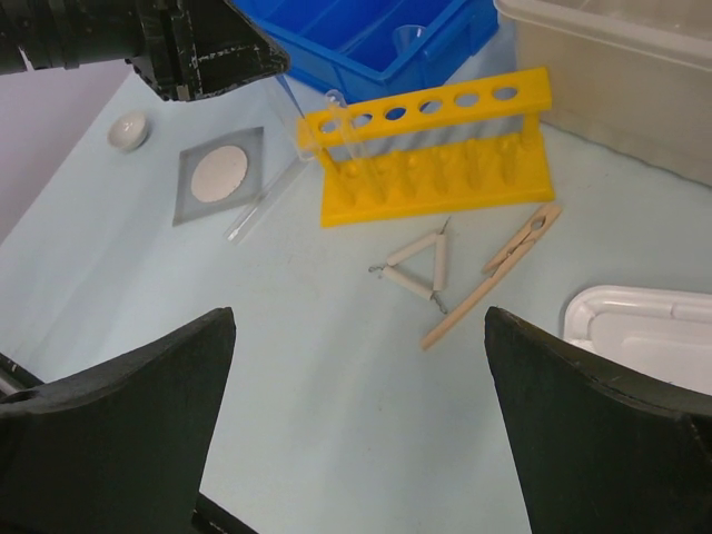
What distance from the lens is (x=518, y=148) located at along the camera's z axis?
1.388 feet

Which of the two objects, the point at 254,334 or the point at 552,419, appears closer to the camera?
the point at 552,419

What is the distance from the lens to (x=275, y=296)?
1.492 ft

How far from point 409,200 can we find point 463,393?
192 millimetres

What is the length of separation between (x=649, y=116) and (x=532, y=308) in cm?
17.8

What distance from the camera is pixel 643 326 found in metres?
0.332

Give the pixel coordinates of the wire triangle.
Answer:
(419, 267)

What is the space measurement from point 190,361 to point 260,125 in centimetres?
51.8

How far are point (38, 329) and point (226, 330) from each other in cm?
54.2

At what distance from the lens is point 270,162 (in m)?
0.539

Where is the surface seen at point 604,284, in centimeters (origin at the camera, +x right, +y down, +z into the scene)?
(20.4, 1.2, 36.1)

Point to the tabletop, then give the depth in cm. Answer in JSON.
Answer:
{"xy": [278, 367], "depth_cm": 42.0}

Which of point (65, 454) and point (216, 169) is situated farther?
point (216, 169)

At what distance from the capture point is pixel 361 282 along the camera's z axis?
431 mm

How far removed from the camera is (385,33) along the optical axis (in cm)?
50.6

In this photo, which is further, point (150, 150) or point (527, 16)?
point (150, 150)

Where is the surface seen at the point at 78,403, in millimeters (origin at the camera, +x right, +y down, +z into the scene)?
(-47, 22, 72)

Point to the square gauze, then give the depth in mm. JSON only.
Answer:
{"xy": [220, 172], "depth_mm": 557}

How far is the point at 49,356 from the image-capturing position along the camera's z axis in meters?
0.516

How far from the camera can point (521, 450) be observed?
11.6 centimetres
